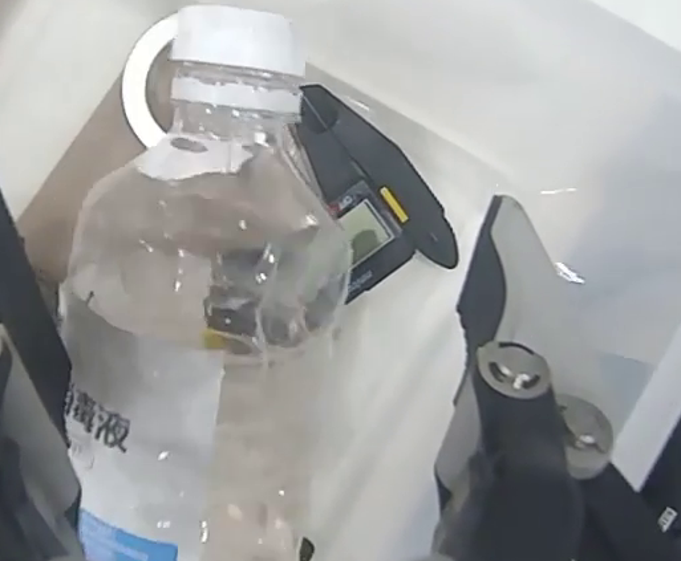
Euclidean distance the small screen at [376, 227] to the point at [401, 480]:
8.4 cm.
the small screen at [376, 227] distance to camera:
19.5 cm.
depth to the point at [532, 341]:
10.5 cm.
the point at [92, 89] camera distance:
19.3 cm.
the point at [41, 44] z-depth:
18.9 cm.
